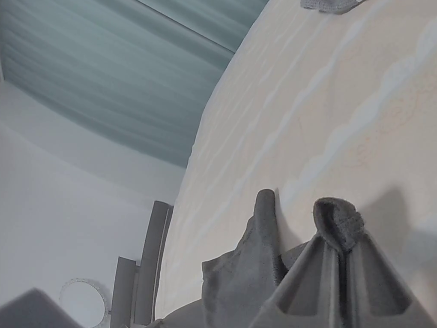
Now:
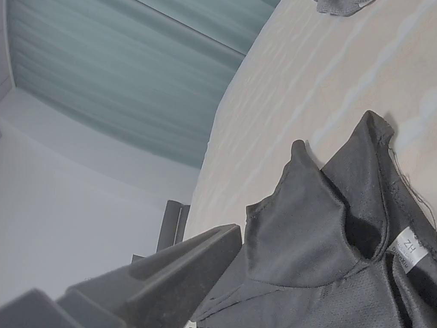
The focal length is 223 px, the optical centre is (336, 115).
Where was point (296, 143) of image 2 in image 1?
[262, 194]
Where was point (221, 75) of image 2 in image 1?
[210, 76]
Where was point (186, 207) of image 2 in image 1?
[171, 211]
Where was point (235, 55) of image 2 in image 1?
[225, 54]
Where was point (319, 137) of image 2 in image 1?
[292, 193]
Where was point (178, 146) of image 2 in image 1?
[166, 145]
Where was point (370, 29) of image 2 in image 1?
[371, 35]
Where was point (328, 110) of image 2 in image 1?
[305, 154]
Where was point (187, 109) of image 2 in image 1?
[175, 107]
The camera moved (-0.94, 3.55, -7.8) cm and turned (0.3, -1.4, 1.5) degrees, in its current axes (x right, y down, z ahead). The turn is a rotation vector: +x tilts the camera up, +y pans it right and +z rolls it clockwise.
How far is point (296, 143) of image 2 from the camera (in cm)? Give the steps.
Match in image 1: (262, 194)
Lens distortion: too large to triangulate
Depth ≈ 25.2 cm
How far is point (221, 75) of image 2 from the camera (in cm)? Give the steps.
Match in image 1: (210, 76)
Lens distortion: too large to triangulate
Depth ≈ 157.1 cm
